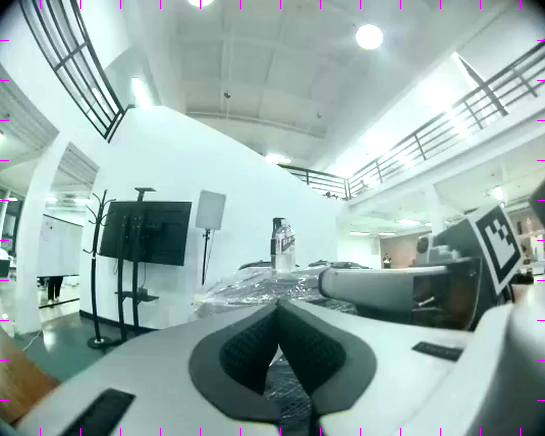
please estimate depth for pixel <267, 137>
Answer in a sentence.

The depth is 19.8 ft.

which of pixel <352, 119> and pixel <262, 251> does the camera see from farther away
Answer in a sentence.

That would be pixel <352, 119>.

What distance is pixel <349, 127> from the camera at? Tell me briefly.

Close to 14.8 ft.

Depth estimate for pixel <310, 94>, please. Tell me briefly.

Roughly 13.6 ft.

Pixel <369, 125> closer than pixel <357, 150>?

yep

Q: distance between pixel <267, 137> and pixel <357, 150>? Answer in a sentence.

It comes to 11.8 ft.

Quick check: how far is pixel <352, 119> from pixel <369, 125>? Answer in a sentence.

That's roughly 2.3 ft.

